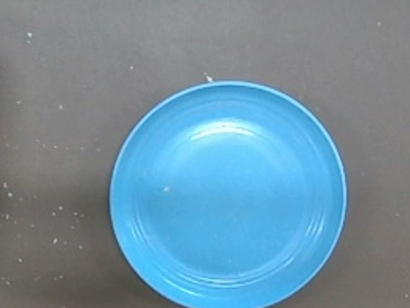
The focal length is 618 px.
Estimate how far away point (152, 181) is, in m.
0.528
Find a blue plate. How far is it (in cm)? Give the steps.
Pixel: (228, 197)
Opposite edges: (110, 197), (347, 197)
Size in pixels = 347 − 110 = 237 px
Physical size ≈ 19.8 cm
Depth = focal length × physical size ÷ size in pixels = 618 × 19.8 ÷ 237 = 51.6 cm
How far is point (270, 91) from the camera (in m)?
0.495
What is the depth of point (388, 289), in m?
0.558
